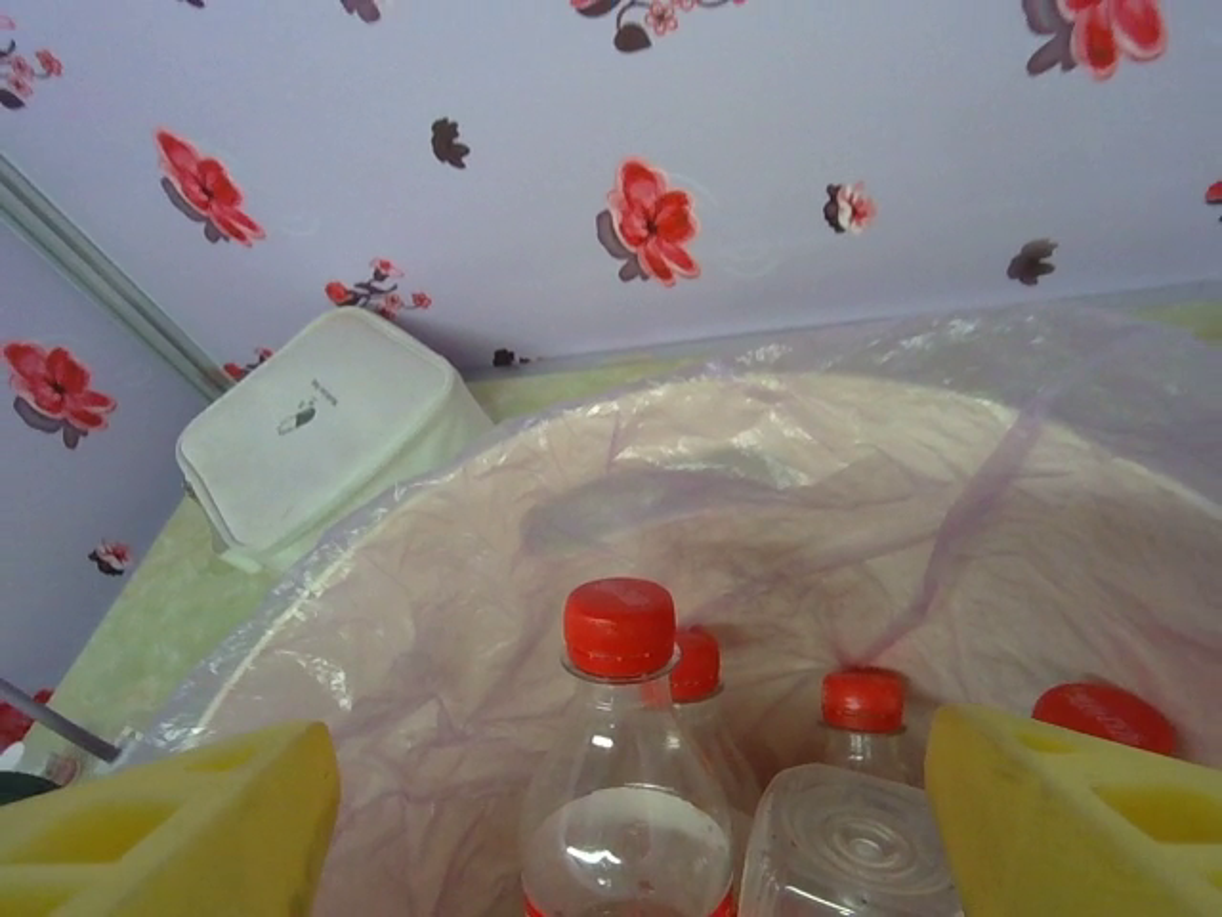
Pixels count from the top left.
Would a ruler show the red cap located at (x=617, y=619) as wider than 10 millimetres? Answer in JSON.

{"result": true}

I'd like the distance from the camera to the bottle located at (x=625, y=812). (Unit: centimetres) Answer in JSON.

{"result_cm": 20.0}

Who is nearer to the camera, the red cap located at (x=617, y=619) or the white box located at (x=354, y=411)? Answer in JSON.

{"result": "red cap"}

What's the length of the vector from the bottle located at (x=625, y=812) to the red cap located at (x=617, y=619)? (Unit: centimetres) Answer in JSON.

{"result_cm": 5.5}

